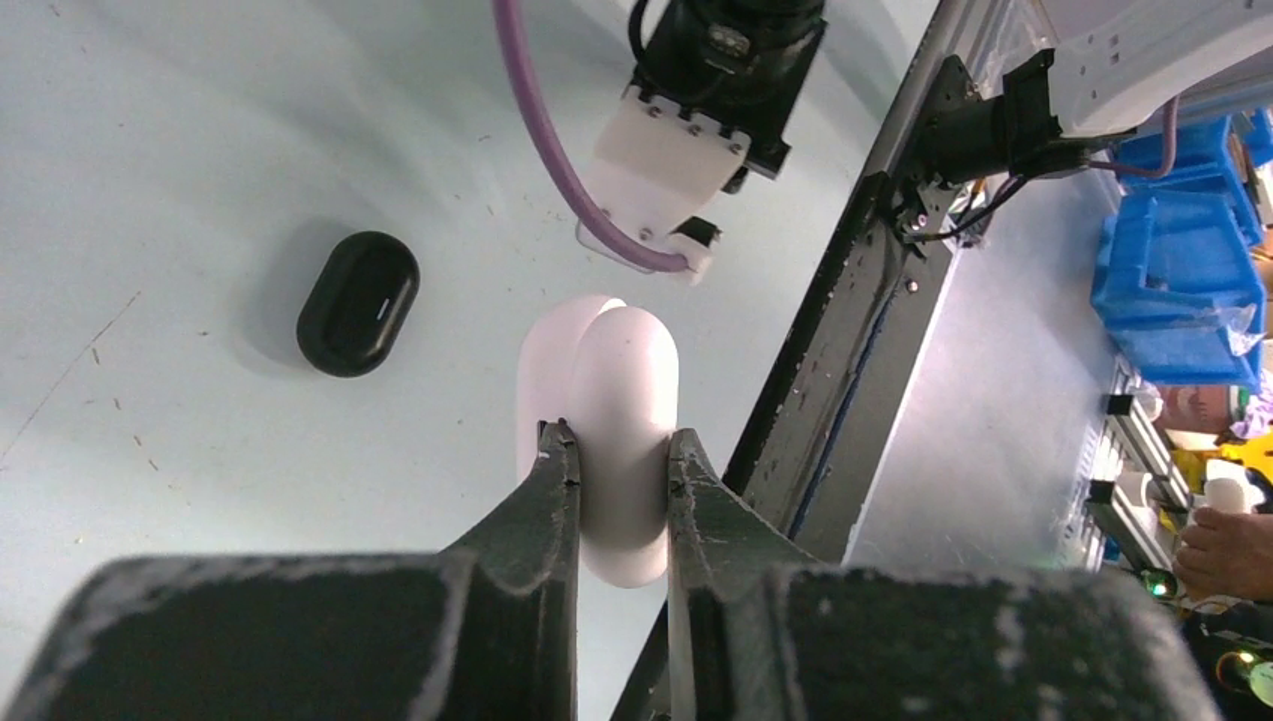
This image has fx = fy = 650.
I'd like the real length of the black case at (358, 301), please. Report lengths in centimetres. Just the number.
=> 6.7
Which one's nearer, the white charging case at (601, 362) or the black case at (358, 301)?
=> white charging case
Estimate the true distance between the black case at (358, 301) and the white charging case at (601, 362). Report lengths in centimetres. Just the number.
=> 18.5
